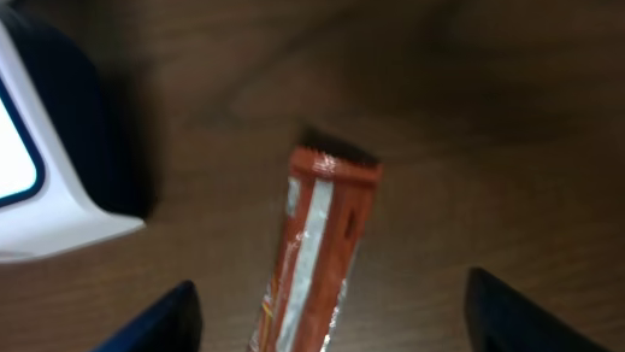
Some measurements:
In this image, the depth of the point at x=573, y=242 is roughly 8 inches.
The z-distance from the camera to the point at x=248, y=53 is 9 inches.
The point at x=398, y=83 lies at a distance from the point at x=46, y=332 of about 10 inches.
